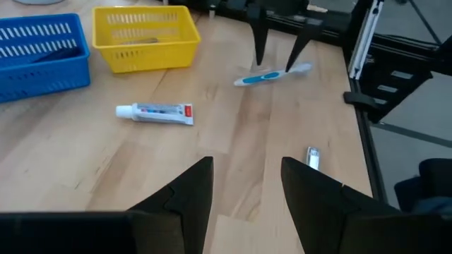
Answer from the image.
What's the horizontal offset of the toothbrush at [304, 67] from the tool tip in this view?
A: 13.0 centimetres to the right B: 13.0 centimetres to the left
A
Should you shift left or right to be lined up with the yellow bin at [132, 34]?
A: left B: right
A
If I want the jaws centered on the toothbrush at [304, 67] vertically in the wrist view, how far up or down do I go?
1.9 centimetres up
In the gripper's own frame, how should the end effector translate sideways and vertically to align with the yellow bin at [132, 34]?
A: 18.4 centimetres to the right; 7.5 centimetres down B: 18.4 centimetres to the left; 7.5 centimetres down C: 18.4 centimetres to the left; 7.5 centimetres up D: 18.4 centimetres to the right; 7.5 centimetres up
C
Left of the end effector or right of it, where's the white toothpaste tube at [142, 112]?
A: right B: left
B
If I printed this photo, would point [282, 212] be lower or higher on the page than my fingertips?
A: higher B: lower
B
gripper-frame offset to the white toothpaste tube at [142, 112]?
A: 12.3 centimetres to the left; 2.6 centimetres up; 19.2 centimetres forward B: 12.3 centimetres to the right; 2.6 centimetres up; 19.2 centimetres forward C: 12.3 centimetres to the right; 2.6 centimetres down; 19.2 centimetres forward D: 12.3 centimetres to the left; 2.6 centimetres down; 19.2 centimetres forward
D
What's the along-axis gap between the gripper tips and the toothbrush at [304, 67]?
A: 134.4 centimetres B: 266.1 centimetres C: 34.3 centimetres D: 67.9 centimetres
C
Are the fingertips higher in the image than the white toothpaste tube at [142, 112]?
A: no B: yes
A
